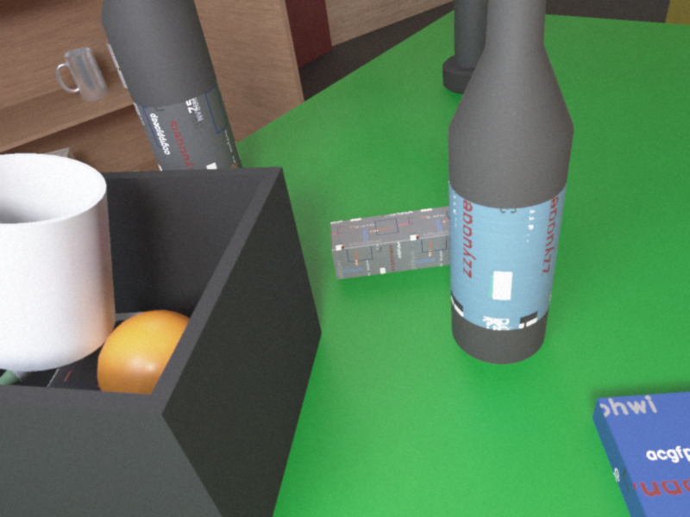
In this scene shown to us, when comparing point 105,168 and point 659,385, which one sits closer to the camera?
point 659,385

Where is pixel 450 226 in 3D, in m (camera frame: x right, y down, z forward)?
(0.075, -0.023, 0.392)

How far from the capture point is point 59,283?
301 millimetres

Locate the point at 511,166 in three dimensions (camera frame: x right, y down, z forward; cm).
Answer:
(9.8, -5.4, 32.1)

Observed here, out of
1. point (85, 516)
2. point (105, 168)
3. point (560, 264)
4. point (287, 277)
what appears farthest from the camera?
point (105, 168)

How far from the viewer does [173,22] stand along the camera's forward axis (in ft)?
1.627

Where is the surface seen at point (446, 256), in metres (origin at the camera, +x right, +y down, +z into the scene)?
(0.097, -0.002, 0.525)

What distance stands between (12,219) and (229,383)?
0.597 ft

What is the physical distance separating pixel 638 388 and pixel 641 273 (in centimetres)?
13.0

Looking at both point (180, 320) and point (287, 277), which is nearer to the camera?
point (180, 320)

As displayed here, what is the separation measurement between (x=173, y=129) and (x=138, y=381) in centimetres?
30.2

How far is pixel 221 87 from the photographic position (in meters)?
1.435

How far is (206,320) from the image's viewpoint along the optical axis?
0.271m

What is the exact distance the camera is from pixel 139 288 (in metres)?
0.474

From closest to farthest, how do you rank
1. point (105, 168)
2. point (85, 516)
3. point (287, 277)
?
1. point (85, 516)
2. point (287, 277)
3. point (105, 168)

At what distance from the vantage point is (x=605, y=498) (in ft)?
1.130

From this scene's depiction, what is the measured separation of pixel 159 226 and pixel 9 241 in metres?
0.151

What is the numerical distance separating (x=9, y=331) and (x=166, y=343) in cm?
8.5

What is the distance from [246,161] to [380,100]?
0.785 feet

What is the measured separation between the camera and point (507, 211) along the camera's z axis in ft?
1.119

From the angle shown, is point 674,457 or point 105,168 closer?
point 674,457

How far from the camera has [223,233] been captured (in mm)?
416

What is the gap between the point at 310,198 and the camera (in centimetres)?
65.8
